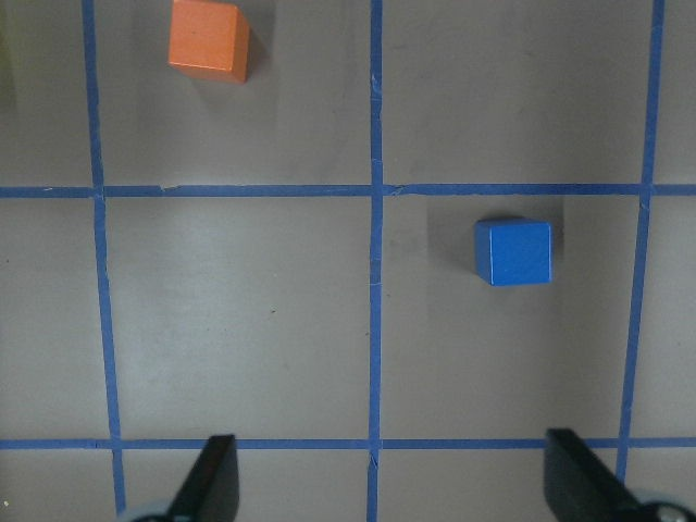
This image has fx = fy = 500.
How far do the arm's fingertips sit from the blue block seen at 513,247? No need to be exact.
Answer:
28cm
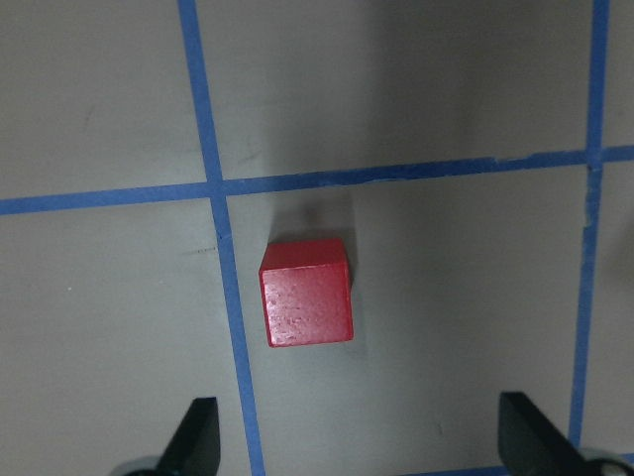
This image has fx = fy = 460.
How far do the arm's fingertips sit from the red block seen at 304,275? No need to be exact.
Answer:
7cm
